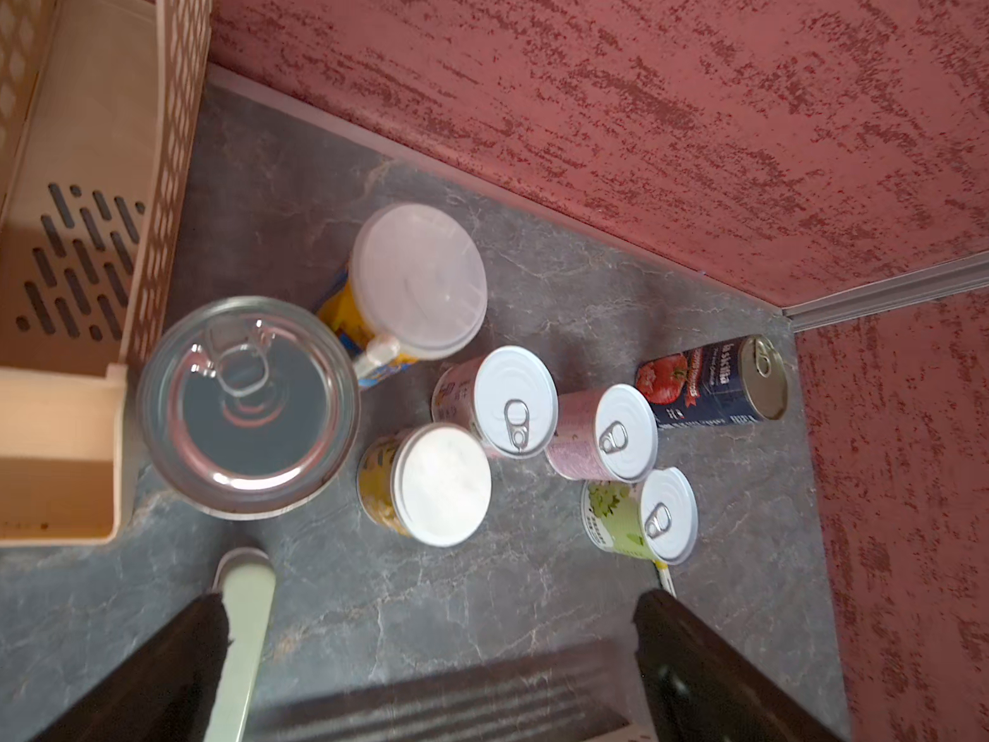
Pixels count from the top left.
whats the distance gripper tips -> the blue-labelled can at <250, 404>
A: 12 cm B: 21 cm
A

